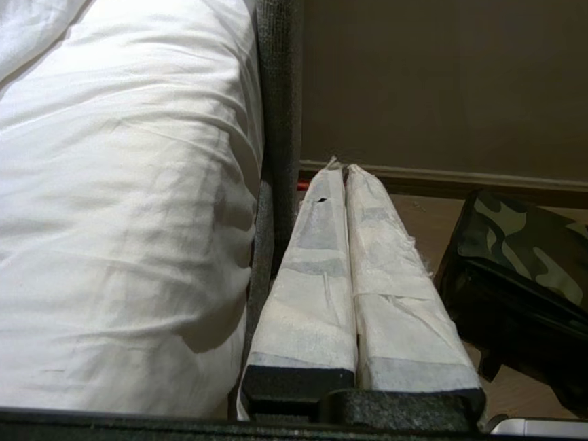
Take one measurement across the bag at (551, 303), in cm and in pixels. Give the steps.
Physical size ≈ 29.2 cm
Edges: (524, 374), (582, 223)
Apparent size = sqrt((582 - 524)^2 + (374 - 223)^2) = 162 px
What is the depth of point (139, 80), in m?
0.367
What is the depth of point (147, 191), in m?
0.298
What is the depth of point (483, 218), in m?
0.789
